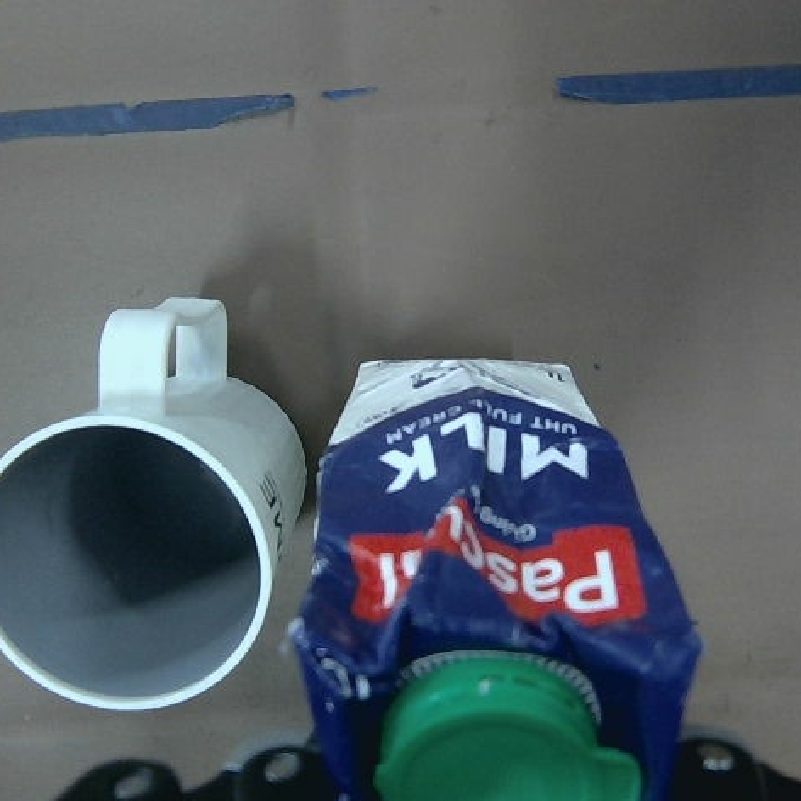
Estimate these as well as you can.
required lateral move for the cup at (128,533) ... left
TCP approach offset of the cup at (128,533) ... 118 millimeters
